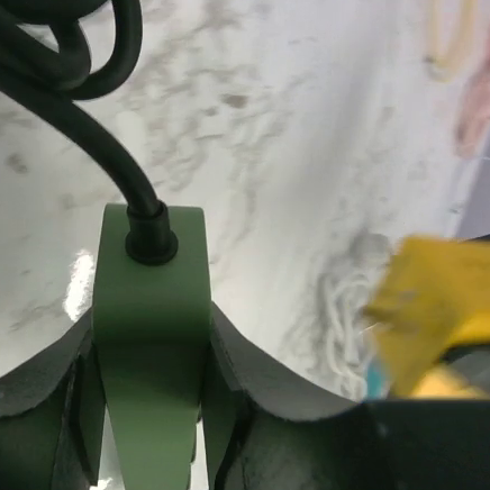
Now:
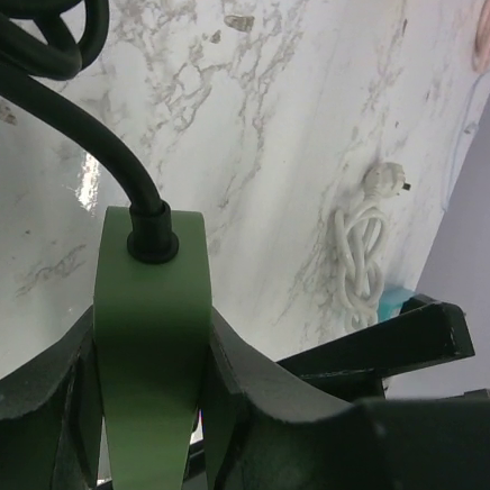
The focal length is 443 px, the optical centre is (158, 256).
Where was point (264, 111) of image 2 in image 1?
[255, 179]
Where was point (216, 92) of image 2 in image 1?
[210, 159]
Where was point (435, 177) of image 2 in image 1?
hidden
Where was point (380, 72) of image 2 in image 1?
[367, 151]
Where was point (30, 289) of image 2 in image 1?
[24, 326]
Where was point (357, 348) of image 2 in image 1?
hidden
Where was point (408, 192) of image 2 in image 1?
hidden
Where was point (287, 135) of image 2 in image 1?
[277, 201]
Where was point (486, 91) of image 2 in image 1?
[471, 175]
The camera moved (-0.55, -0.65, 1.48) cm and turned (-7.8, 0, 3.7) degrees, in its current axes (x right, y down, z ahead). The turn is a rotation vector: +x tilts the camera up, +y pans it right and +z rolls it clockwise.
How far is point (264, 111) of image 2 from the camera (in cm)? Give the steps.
Same point in image 1: (255, 179)
Lens distortion: small
Corrected for the turn = (255, 179) rotated by (7.8, 0, -3.7) degrees = (251, 109)
Parallax in x = 251 − 264 = -13 px
Pixels from centre = 251 − 158 = 93 px
Depth = (focal length × move right − pixels from centre × move ahead) / parallax = (443 × (-0.55) − 93 × 1.48) / (-13) = (-243.65 − 137.64) / (-13) = -381.29 / (-13) = 29.3 cm
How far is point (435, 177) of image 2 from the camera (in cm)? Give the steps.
Same point in image 1: hidden, so can't triangulate
Estimated depth ≈ 60.6 cm
